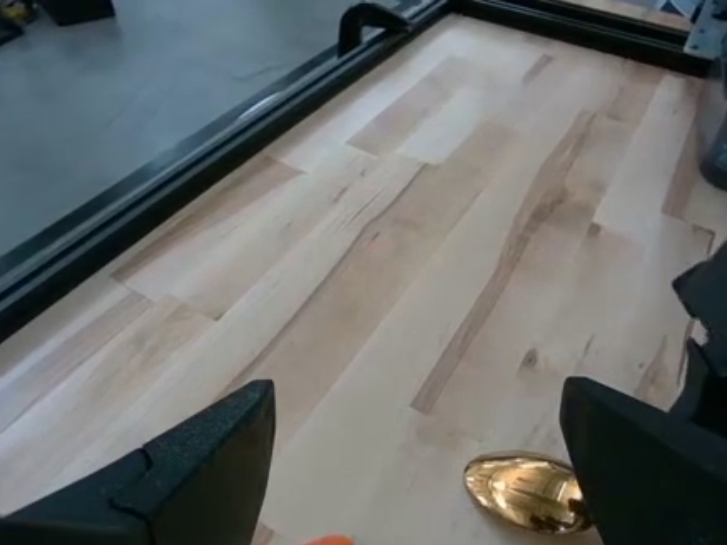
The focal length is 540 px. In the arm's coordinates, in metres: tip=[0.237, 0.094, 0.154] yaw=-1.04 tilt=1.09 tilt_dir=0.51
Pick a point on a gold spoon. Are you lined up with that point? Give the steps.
Gold spoon: pixel (523, 487)
Going straight down, the gripper lands: below the image
Offset right in the image: about 0.071 m
Offset up in the image: about 0.056 m
Image right, in the arm's axes = (cos(yaw), sin(yaw)) = (cos(-1.04), sin(-1.04)) = (0.506, -0.862)
Image up, in the arm's axes = (-sin(yaw), cos(yaw)) = (0.862, 0.506)
Move = offset right * image right + offset up * image up = 0.071 * (0.506, -0.862) + 0.056 * (0.862, 0.506) = (0.084, -0.033) m
New position = tip + move = (0.237, 0.094) + (0.084, -0.033) = (0.321, 0.061) m
Distance to move = sqrt(0.084^2 + (-0.033)^2) = 0.090 m
Lined up (within 0.02 m)? 0.090 >= 0.02, so no
